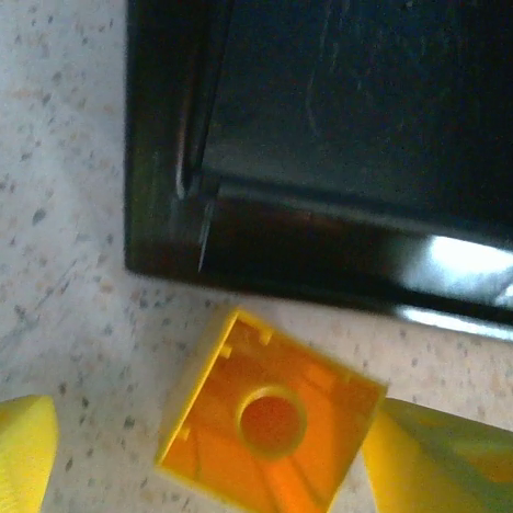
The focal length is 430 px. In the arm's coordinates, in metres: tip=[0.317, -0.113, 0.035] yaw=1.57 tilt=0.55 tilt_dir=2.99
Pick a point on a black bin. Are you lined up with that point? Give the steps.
Black bin: pixel (344, 132)
Spot straight below the gripper: (207, 419)
Gap right in the image: about 0.040 m
Gap up in the image: about 0.072 m
Image right, in the arm's axes = (cos(yaw), sin(yaw)) = (cos(1.57), sin(1.57)) = (0.001, 1.000)
Image up, in the arm's axes = (-sin(yaw), cos(yaw)) = (-1.000, 0.001)
Move = gap right * image right + gap up * image up = 0.040 * (0.001, 1.000) + 0.072 * (-1.000, 0.001) = (-0.072, 0.040) m
Goal = tip + move = (0.317, -0.113) + (-0.072, 0.040) = (0.245, -0.073) m
Length of the move = sqrt((-0.072)^2 + 0.040^2) = 0.082 m
Lined up (within 0.02 m)? 0.082 >= 0.02, so no
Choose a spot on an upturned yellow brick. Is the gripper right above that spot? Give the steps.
Upturned yellow brick: pixel (268, 433)
Spot straight below the gripper: (207, 419)
Gap right in the image: about 0.010 m
Gap up in the image: about 0.001 m
Image right, in the arm's axes = (cos(yaw), sin(yaw)) = (cos(1.57), sin(1.57)) = (0.001, 1.000)
Image up, in the arm's axes = (-sin(yaw), cos(yaw)) = (-1.000, 0.001)
Move = gap right * image right + gap up * image up = 0.010 * (0.001, 1.000) + 0.001 * (-1.000, 0.001) = (-0.001, 0.010) m
Goal = tip + move = (0.317, -0.113) + (-0.001, 0.010) = (0.316, -0.103) m
Length of the move = sqrt((-0.001)^2 + 0.010^2) = 0.010 m
Lined up (within 0.02 m)? 0.010 < 0.02, so yes
